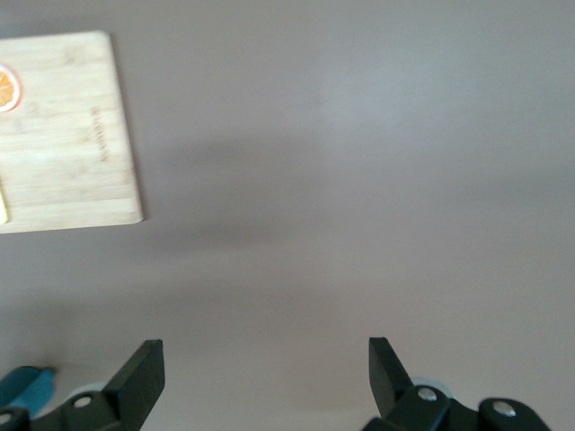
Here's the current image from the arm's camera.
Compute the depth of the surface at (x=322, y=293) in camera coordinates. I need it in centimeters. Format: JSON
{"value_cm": 50.4}
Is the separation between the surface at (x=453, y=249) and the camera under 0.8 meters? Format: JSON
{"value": true}
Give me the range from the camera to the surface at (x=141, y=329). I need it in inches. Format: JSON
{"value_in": 20.8}
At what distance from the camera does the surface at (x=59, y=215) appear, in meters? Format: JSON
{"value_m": 0.470}
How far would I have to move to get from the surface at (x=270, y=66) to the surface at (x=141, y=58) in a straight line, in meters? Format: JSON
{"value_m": 0.162}
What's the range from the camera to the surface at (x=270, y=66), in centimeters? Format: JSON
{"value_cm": 43.0}
